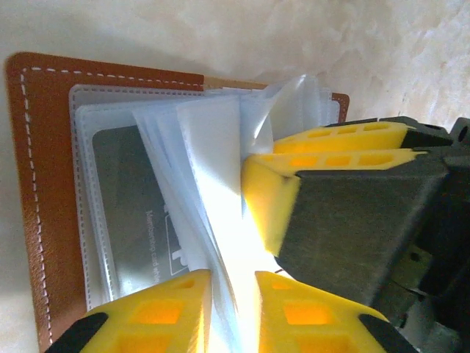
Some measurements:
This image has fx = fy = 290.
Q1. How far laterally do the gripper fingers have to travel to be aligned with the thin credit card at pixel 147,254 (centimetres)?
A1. Should be 3.1 centimetres to the left.

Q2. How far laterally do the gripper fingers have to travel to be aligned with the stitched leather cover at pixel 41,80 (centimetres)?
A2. Should be 5.1 centimetres to the left.

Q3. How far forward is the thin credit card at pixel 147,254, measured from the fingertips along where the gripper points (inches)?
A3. Around 0.5 inches forward.

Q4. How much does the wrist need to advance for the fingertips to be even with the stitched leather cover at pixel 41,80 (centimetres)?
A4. 1.0 centimetres.

